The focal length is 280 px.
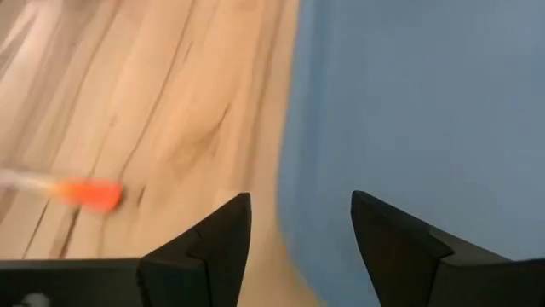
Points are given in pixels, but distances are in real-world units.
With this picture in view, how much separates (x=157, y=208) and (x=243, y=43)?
0.129 meters

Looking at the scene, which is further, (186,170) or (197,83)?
(197,83)

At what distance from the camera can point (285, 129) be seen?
0.172m

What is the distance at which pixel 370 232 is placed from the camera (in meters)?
0.088

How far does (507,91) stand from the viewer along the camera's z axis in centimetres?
17.0

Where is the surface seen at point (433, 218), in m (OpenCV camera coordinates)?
(0.084, 0.033, 0.145)

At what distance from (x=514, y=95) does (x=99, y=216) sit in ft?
0.857

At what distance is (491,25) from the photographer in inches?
7.41

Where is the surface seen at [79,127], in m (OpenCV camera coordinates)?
(-0.132, -0.020, 0.185)

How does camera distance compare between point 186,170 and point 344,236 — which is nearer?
point 344,236

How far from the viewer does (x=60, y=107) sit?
0.630 ft

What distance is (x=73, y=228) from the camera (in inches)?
6.26

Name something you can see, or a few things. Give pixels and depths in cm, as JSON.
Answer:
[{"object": "blurred orange handle", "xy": [89, 192], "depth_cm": 16.3}]

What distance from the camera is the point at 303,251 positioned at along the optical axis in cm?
14.4

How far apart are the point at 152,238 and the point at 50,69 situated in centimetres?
15.8

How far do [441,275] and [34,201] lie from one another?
0.212 metres

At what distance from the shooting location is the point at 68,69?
0.670 ft

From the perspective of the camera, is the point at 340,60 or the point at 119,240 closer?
the point at 119,240
